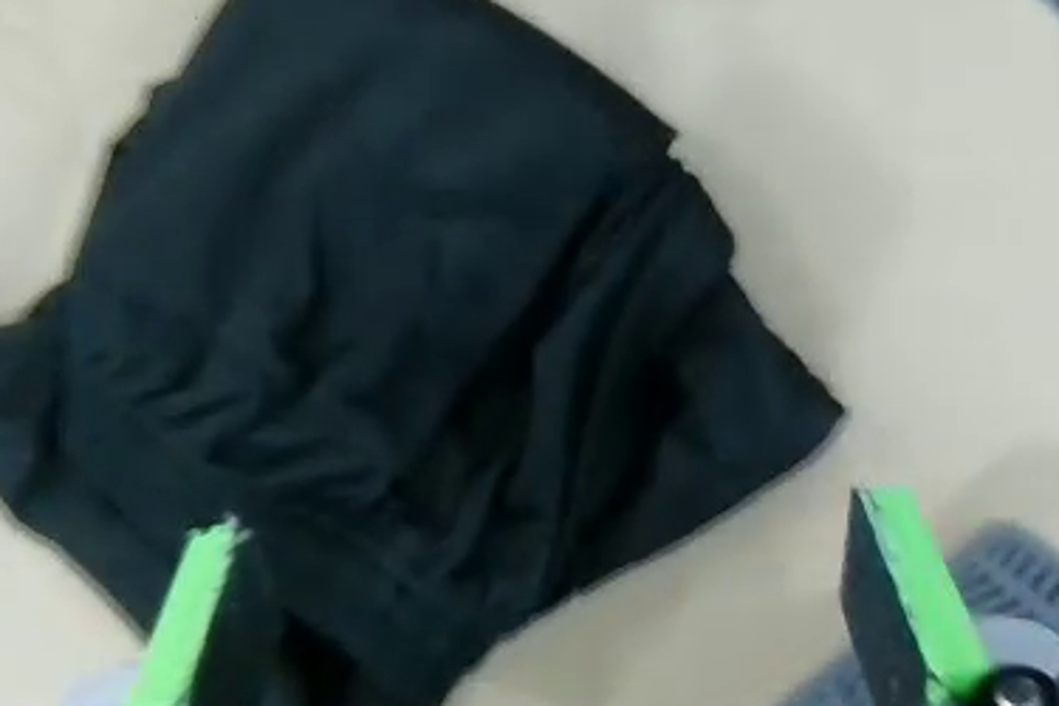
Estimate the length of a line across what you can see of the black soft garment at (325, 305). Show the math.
Real size ~ 20.0 cm
Edge pixels: (139, 119), (600, 581)
Size in pixels = sqrt((600 - 139)**2 + (581 - 119)**2) = 653 px
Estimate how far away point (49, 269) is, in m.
0.322
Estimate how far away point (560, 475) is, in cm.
28.5
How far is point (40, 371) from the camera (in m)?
0.291
